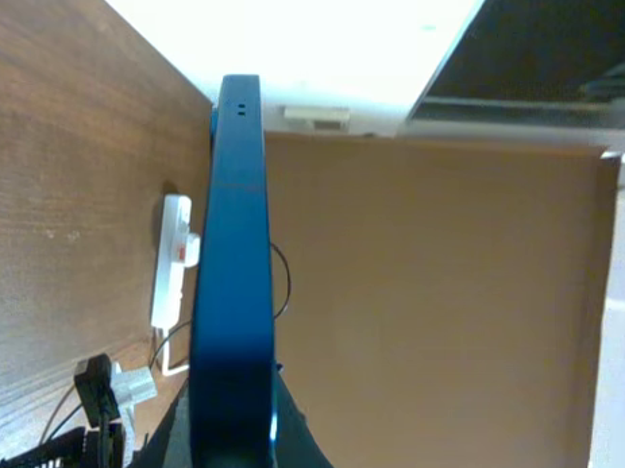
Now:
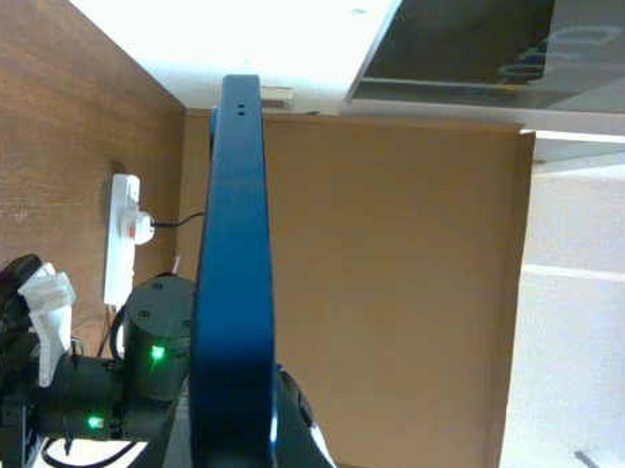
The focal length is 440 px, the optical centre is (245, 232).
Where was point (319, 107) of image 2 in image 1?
[376, 128]
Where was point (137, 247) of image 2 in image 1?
[186, 269]
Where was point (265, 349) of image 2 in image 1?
on the gripper
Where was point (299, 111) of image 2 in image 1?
[354, 132]
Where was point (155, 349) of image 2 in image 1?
hidden
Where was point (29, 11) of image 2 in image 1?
[90, 34]
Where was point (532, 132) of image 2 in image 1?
[617, 156]
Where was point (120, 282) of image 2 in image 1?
[168, 305]
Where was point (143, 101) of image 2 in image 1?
[198, 123]
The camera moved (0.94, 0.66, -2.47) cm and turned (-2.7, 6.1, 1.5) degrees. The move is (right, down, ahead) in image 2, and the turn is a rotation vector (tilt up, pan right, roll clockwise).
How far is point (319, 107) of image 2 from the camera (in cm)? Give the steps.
In image 1: (376, 128)
Lens distortion: small
Corrected for the turn = (376, 128) rotated by (2.7, -6.1, -1.5) degrees = (325, 106)
Shift in x = 325 - 319 = 6 px, too small to triangulate
Depth by eye ≈ 94.7 cm
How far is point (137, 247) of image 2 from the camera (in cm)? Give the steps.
In image 1: (186, 269)
Lens distortion: small
Corrected for the turn = (186, 269) rotated by (2.7, -6.1, -1.5) degrees = (138, 251)
Shift in y = 251 - 247 = 4 px, too small to triangulate
Depth by eye ≈ 81.0 cm
